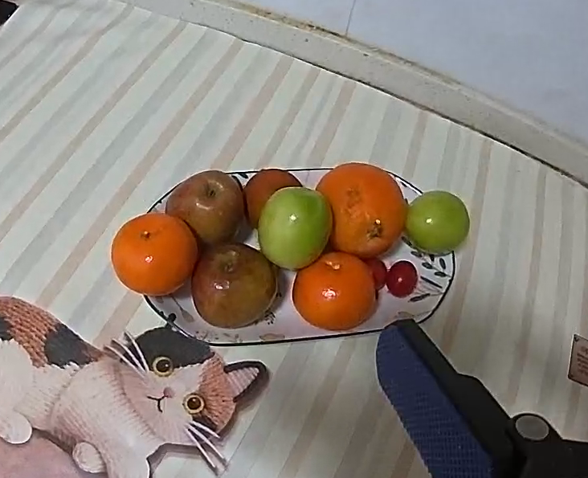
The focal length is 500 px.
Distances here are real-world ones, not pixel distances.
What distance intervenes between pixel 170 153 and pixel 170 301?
166 mm

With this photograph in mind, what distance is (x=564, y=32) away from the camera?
1.404 ft

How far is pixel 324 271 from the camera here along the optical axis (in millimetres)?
372

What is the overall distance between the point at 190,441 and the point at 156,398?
0.143ft

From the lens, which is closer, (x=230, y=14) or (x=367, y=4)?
(x=367, y=4)

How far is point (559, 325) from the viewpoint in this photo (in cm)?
45.2

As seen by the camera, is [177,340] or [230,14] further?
[230,14]

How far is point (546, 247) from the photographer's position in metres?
0.495

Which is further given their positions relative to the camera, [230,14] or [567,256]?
[230,14]

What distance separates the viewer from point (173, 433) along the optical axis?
0.346m

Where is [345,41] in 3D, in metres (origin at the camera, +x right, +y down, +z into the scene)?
(0.067, -0.222, 0.536)

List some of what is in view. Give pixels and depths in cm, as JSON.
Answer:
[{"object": "big orange", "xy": [360, 209], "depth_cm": 37.9}, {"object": "small orange", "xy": [152, 254], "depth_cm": 33.4}, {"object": "oval plate", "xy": [441, 277], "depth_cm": 42.7}, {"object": "green apple", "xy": [295, 226], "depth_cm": 35.1}, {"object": "brown apple", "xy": [210, 206], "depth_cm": 37.0}]

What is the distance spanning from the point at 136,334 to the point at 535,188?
460 mm

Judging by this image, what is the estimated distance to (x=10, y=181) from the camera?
16.57 inches

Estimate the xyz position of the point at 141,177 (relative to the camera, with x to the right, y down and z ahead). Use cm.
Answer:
(-14.4, -5.7, 45.1)

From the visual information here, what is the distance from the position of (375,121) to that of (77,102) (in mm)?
332

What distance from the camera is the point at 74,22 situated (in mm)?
546

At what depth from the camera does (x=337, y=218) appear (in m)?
0.386
